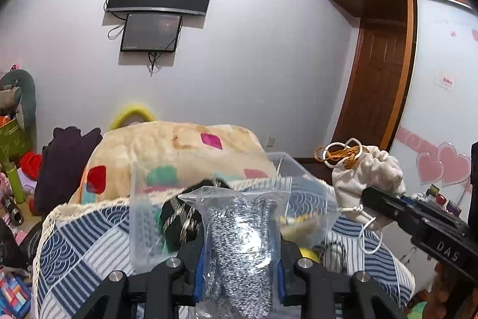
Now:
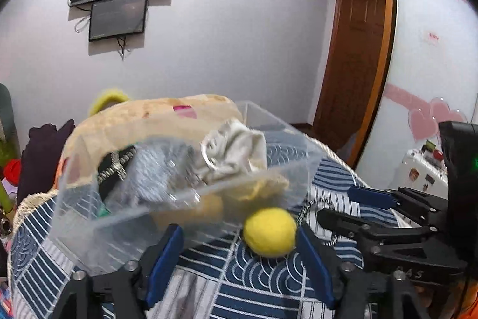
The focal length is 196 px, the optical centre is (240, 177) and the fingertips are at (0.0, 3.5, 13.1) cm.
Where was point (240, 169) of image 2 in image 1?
[284, 219]
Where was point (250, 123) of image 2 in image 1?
[283, 171]
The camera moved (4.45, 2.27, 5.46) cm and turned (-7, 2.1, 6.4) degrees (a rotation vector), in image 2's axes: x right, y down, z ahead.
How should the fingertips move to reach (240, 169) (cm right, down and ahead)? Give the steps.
In image 1: (284, 219)
Lens distortion: small
With the camera's turn undone = (284, 219) rotated by (7, -2.1, -6.4) degrees = (279, 190)
Shift in x = 279 - 240 = 39 px
Pixels from centre = 279 - 240 = 39 px
Depth = (focal length * move right - pixels from centre * move ahead) / shift = (196 * 4.45 - 39 * 5.46) / 39 = (872.2 - 212.94) / 39 = 659.26 / 39 = 16.9 cm
Right of the camera = (x - centre x) * depth / focal length = (240 - 240) * 16.9 / 196 = 0.0 cm
Down from the camera = (y - centre y) * depth / focal length = (169 - 177) * 16.9 / 196 = -0.7 cm
From the fingertips = (right, down, depth) - fingertips = (0.0, -0.7, 16.9) - (0.0, 3.5, 13.1) = (0.0, -4.2, 3.8) cm
Between the fingers? no
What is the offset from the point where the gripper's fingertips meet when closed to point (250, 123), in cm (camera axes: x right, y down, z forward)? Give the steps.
In image 1: (283, 171)
Lens distortion: small
With the camera's turn undone = (283, 171) rotated by (7, -2.1, -6.4) degrees = (274, 143)
Shift in x = 274 - 250 = 24 px
Pixels from centre = 274 - 240 = 34 px
Depth = (focal length * move right - pixels from centre * move ahead) / shift = (196 * 4.45 - 34 * 5.46) / 24 = (872.2 - 185.64) / 24 = 686.56 / 24 = 28.6 cm
Right of the camera ≈ 1.6 cm
Down from the camera ≈ -8.1 cm
From the fingertips = (right, down, depth) - fingertips = (1.6, -8.1, 28.6) - (0.0, 3.5, 13.1) = (1.6, -11.6, 15.5) cm
Between the fingers? no
